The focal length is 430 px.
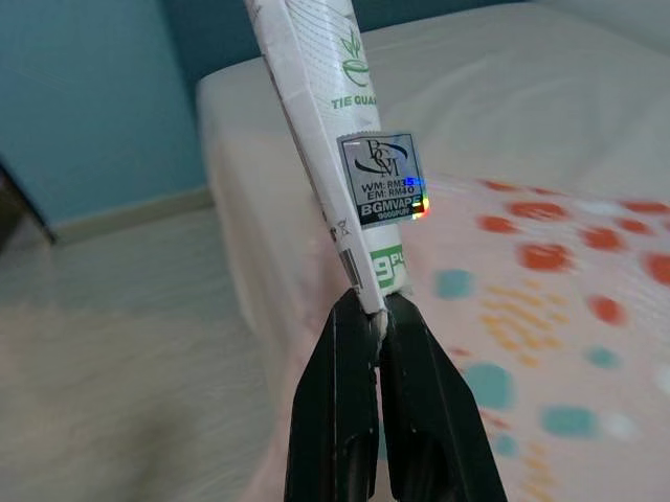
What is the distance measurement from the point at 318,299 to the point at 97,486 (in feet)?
2.276

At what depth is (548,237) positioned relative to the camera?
0.328 meters

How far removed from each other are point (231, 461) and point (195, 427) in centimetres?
9.5

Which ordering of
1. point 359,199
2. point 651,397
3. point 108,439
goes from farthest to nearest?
1. point 108,439
2. point 651,397
3. point 359,199

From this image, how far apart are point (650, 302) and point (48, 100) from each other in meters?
1.044

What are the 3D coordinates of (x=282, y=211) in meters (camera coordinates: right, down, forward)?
(-0.065, -0.043, 0.540)

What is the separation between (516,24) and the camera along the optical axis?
2.945 feet

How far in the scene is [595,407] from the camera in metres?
0.252

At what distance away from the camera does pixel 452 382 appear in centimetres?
7.5

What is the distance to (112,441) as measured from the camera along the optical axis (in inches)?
31.93

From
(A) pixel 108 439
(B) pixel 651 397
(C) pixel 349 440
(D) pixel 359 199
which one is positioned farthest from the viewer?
(A) pixel 108 439

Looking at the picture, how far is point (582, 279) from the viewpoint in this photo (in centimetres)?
29.8

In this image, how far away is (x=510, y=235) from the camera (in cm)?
33.2

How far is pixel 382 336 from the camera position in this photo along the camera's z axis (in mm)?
88

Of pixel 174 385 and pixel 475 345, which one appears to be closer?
pixel 475 345

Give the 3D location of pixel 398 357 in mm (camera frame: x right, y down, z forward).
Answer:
(12, 21, 79)

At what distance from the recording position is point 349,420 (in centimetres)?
6.7

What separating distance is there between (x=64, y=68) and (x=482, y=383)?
3.181ft

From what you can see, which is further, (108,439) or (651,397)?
(108,439)

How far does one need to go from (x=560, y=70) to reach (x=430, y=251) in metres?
0.682

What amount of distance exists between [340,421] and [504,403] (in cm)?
22.5

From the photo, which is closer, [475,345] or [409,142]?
[409,142]

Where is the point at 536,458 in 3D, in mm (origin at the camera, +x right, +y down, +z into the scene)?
(117, 122, 243)
